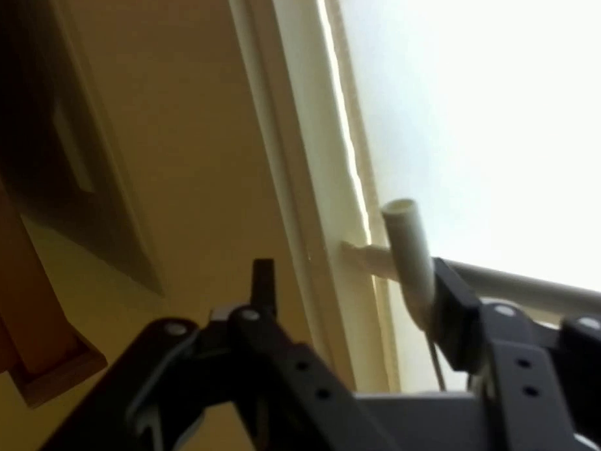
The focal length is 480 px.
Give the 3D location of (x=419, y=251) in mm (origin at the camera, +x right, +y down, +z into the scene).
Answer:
(35, 8, 146)

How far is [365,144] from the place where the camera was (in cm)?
19.5

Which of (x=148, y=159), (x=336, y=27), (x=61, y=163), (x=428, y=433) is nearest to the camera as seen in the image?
(x=428, y=433)

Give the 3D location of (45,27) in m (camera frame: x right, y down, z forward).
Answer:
(-0.202, -0.157, 0.364)

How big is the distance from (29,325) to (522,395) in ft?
1.175

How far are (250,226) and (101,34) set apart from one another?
14.2 centimetres

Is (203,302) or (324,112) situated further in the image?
(203,302)

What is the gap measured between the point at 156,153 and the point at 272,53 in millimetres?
118

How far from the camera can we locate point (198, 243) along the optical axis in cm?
27.5

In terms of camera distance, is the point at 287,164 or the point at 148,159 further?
the point at 148,159

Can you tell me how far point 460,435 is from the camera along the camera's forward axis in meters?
0.088

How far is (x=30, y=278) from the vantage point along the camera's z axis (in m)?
0.342

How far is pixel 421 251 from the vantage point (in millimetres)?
146

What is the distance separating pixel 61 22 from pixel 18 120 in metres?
0.274

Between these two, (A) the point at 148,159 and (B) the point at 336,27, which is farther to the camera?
(A) the point at 148,159

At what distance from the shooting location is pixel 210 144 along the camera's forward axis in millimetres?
219

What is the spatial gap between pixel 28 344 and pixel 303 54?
12.22 inches

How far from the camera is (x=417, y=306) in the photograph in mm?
159

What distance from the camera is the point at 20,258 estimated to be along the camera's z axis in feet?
1.103

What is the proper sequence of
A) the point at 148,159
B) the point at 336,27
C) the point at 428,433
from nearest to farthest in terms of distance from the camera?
1. the point at 428,433
2. the point at 336,27
3. the point at 148,159

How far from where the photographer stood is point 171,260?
0.318 meters

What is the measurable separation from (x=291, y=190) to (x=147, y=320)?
13.64 inches

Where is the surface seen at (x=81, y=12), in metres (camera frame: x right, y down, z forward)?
(-0.125, -0.122, 0.265)
